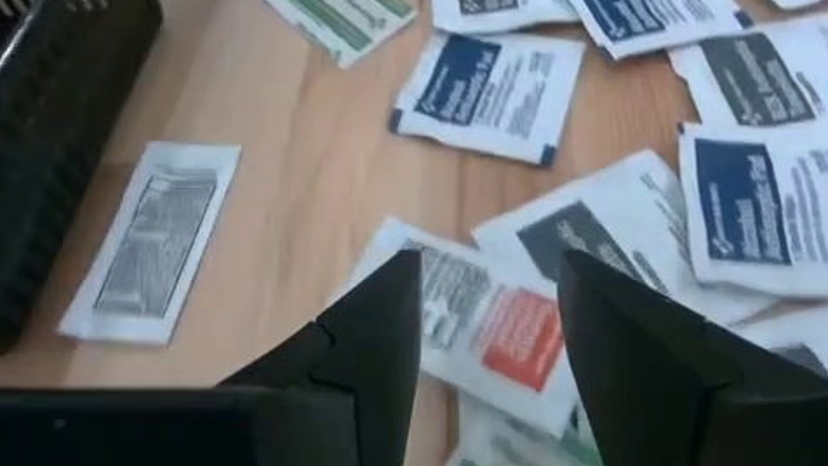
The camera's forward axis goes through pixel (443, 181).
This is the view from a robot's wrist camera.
Prompt: What are the camera-frame x, y, z coordinates of the white printed packet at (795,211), in meters? The axes are x forward, y right, z down.
Response: [0.139, 0.088, 0.007]

